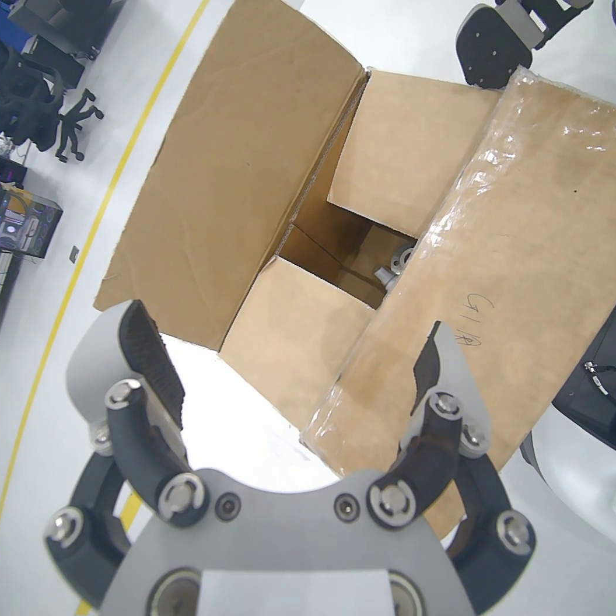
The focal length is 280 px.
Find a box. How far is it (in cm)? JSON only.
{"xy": [531, 198], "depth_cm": 17.0}
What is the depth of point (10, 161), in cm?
293.3
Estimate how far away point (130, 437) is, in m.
0.070
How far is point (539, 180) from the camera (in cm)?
16.9
